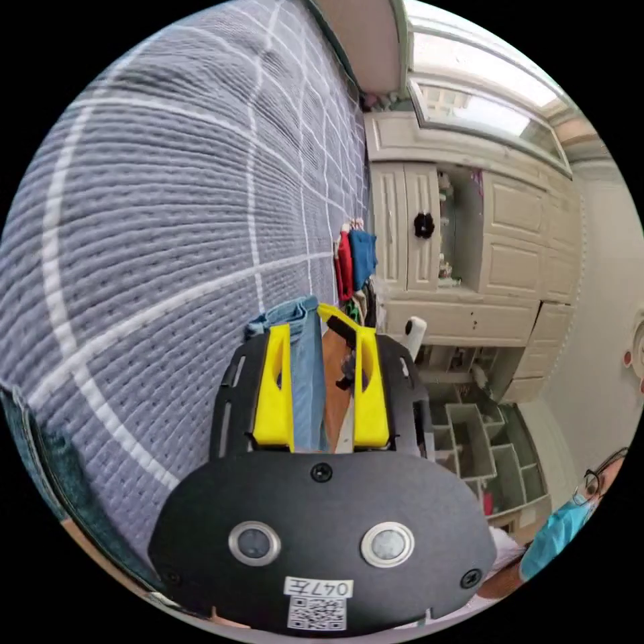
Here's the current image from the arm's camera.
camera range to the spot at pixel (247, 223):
0.209 metres
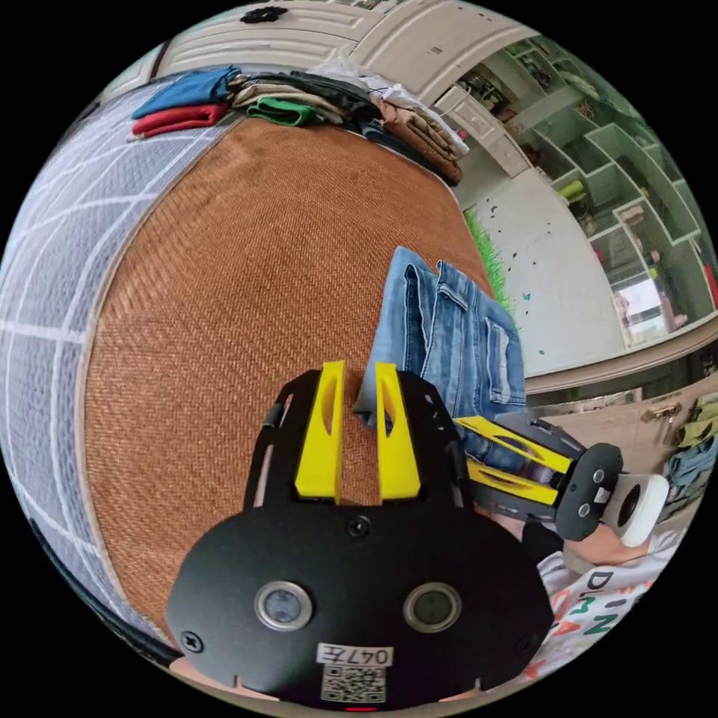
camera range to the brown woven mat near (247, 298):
0.206 metres
